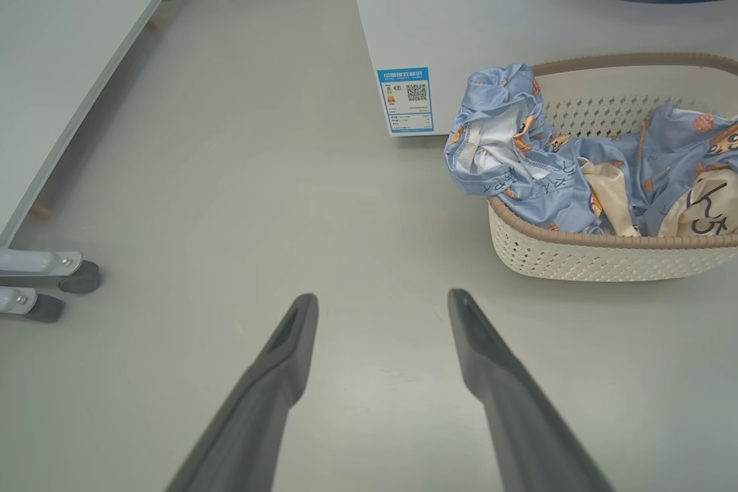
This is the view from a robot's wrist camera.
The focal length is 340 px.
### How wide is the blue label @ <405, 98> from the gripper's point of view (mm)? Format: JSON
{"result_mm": 65}

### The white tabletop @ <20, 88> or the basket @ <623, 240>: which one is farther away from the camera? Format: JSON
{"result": "white tabletop"}

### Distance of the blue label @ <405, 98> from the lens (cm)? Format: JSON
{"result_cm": 46.4}

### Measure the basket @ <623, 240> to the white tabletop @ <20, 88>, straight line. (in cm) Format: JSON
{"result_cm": 96.2}

